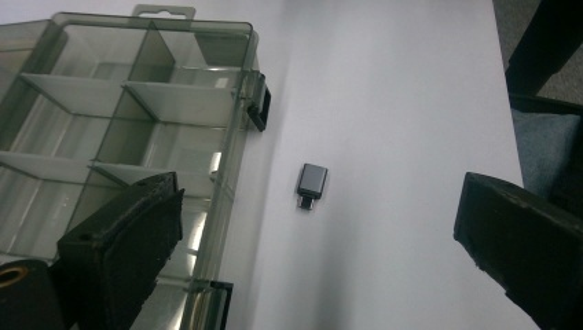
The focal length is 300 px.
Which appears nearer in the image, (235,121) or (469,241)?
(469,241)

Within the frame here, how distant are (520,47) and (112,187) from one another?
48.1 centimetres

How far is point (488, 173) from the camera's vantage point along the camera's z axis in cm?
18.1

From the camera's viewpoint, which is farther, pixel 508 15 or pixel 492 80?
pixel 508 15

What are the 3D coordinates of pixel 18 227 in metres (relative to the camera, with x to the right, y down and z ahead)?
(-0.163, 0.037, 0.177)

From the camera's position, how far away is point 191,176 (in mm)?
150

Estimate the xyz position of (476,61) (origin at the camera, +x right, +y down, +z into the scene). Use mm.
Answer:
(132, -74, 212)

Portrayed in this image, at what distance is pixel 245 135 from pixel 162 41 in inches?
3.28

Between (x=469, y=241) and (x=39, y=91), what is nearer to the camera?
(x=469, y=241)

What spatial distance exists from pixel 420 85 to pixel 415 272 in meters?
0.124

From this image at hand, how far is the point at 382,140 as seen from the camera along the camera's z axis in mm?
192

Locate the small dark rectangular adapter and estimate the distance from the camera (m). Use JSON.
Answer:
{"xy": [312, 186], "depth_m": 0.173}

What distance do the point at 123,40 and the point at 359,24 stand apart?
6.66 inches

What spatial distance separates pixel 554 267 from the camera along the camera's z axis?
6.3 cm

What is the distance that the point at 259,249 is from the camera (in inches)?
6.69

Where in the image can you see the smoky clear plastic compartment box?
[124,117]

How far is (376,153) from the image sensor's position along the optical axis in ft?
0.619

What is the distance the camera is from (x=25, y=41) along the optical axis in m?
0.207

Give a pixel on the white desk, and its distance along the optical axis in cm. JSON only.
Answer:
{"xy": [399, 103], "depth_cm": 20.1}

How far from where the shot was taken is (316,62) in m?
0.217
